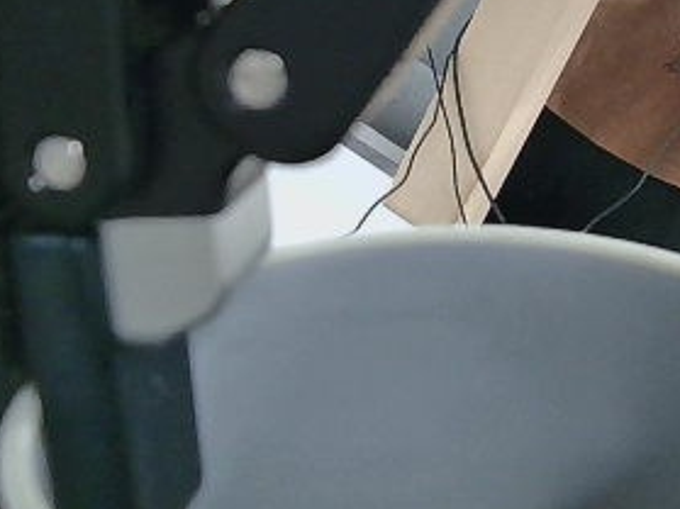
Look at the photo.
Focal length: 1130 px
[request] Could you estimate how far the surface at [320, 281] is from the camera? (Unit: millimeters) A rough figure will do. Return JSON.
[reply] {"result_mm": 159}
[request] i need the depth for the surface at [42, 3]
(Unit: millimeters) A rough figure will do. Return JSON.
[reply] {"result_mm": 92}
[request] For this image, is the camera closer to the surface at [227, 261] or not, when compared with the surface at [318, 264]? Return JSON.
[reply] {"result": true}
